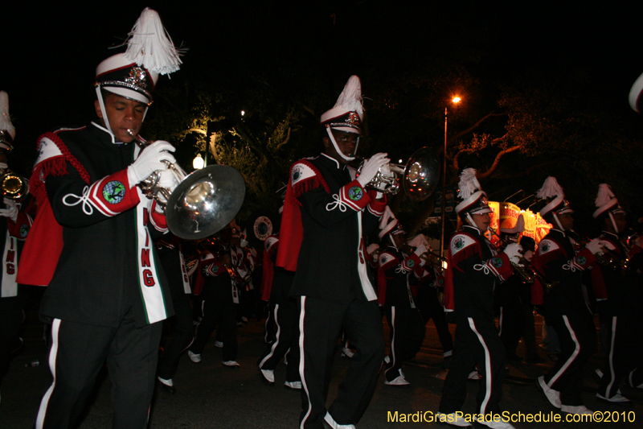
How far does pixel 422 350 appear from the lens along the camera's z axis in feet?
29.7

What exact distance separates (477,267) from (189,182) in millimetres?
3298

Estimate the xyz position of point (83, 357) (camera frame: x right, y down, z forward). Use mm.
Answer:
(-1133, 683, 2377)

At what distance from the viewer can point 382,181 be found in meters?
3.93

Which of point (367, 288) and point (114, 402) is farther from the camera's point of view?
point (367, 288)

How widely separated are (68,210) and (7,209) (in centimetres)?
286

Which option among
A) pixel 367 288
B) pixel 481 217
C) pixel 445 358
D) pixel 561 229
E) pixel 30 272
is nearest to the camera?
pixel 30 272

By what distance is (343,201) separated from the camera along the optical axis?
12.1ft

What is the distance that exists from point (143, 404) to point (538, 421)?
13.2 feet

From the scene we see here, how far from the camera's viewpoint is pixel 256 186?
21688 mm

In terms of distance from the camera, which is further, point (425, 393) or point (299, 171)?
point (425, 393)

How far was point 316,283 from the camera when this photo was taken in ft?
12.3

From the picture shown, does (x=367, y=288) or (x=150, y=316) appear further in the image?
(x=367, y=288)

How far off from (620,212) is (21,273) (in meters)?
6.93

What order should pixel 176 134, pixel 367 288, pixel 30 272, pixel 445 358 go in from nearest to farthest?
pixel 30 272
pixel 367 288
pixel 445 358
pixel 176 134

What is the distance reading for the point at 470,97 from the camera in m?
18.2

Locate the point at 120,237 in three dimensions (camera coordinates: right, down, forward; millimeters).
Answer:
(-1043, 121, 2582)

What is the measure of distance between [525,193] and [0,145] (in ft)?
81.8

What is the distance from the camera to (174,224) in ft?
7.84

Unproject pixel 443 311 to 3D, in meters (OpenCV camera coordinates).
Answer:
(2.05, 1.63, 8.37)

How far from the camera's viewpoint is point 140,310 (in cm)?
254

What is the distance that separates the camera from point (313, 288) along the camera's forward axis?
3.76 meters

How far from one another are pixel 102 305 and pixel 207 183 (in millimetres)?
785
